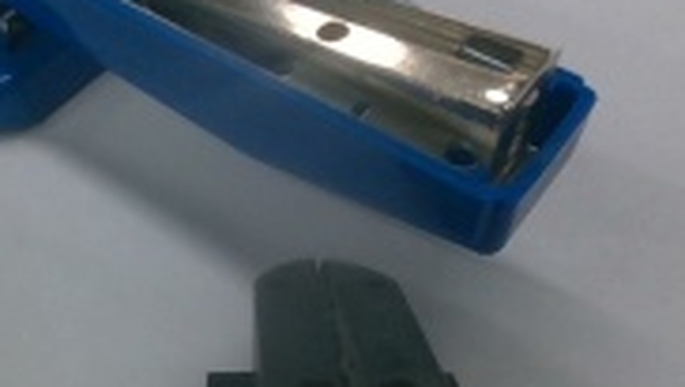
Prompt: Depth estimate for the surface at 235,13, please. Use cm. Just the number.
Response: 11.0

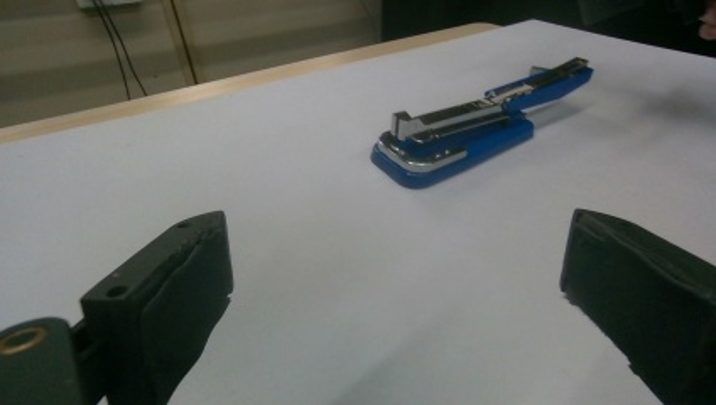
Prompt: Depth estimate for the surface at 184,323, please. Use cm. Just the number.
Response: 7.1

